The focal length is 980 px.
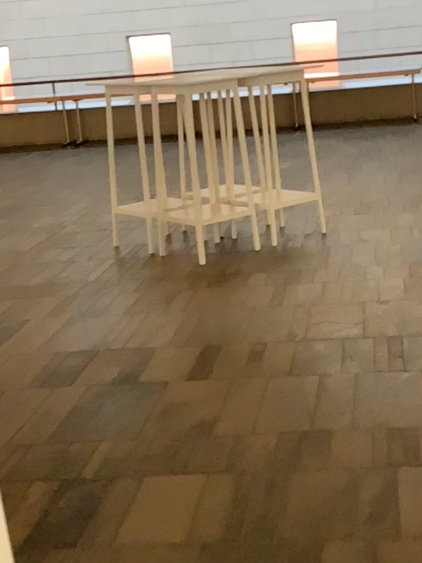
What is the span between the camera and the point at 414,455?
11.0 ft

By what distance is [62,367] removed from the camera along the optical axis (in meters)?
4.60

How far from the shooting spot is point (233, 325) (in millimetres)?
4971

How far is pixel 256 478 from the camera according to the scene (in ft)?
10.9

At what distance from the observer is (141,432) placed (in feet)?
12.5
